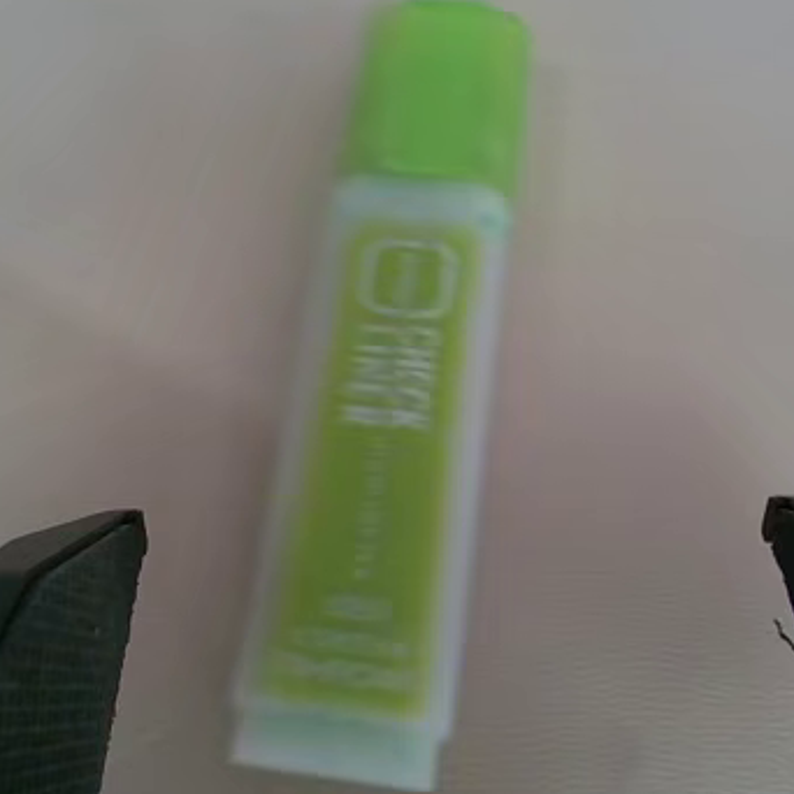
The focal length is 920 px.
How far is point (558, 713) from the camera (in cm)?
11.3
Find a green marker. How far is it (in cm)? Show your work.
Pixel: (393, 504)
Opposite edges: (307, 374), (485, 404)
Span in pixels = √((485 - 307)² + (404 - 374)²) = 181 px
Real span ≈ 2.4 cm
Distance from the camera = focal length × real span / span in pixels = 920 × 2.4 / 181 = 12.2 cm
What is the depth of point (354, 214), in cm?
12.6
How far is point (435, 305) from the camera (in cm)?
12.1
